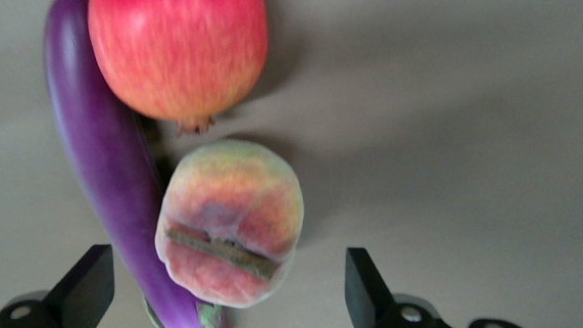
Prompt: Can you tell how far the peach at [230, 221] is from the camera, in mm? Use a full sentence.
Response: The camera is separated from the peach at [230, 221] by 171 millimeters.

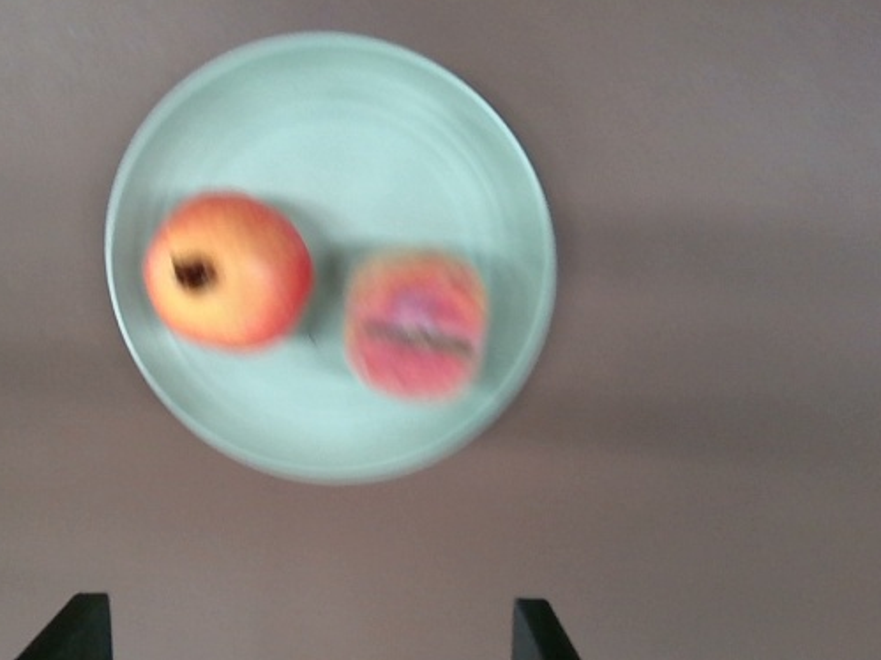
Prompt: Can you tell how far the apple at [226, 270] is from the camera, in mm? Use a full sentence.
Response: The camera is separated from the apple at [226, 270] by 296 millimeters.

